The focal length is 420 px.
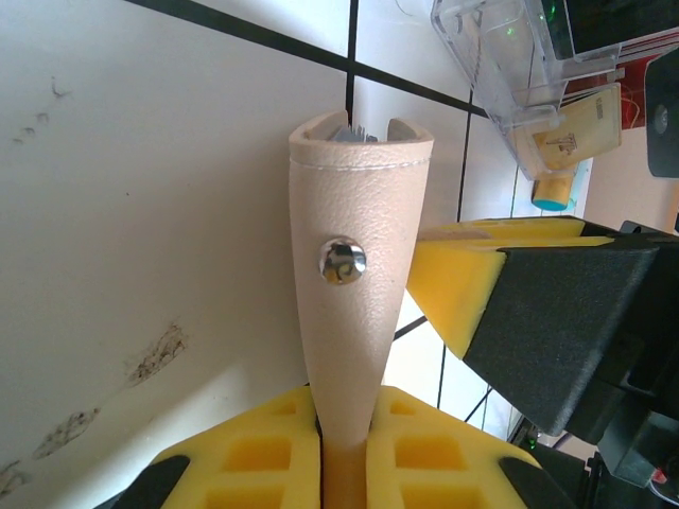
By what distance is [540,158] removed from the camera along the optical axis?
281 millimetres

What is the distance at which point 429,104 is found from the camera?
168mm

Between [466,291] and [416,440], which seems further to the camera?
[466,291]

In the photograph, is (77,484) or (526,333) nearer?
(77,484)

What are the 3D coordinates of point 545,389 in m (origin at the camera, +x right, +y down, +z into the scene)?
(0.060, 0.038, 0.120)

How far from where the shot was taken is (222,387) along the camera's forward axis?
106 mm

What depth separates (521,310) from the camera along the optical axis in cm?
11.7

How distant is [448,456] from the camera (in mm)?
69

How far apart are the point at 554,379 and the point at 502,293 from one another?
2.9cm

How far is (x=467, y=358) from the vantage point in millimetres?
125

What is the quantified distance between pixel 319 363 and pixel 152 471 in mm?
28

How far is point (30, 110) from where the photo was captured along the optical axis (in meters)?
0.06

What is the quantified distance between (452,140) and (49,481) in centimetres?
18.3

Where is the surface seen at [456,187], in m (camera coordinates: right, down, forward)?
(0.058, -0.034, 0.205)

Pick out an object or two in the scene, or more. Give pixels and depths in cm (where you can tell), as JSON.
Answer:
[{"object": "card holder", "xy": [355, 306], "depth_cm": 6.1}, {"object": "credit cards", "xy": [358, 133]}]

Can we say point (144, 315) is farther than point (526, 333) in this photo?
No

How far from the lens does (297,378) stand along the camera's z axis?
5.10 inches

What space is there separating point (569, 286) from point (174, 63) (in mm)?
109
